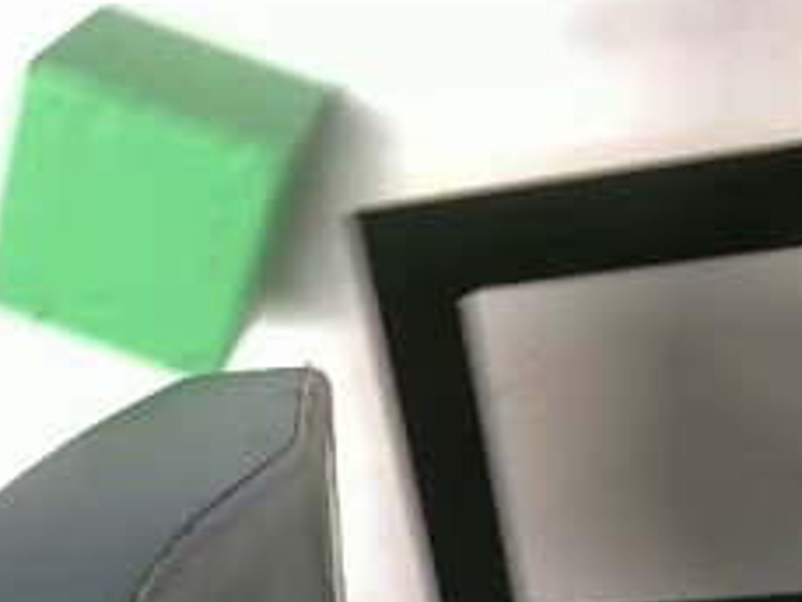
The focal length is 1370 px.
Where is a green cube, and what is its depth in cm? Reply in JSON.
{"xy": [162, 141], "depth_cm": 19.5}
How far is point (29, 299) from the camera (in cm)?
21.2
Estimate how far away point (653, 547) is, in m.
0.26
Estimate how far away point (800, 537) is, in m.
0.26
